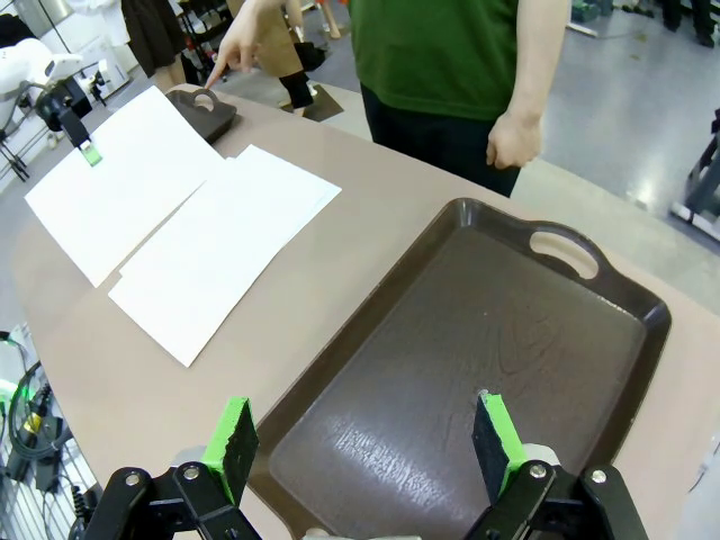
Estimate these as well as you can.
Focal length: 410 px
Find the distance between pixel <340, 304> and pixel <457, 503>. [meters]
Around 0.242 m.
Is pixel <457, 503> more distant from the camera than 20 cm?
Yes.
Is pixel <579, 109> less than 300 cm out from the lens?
Yes.
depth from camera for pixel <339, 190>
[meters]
Around 0.540 m.
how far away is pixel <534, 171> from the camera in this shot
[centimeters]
Around 169.0 cm.
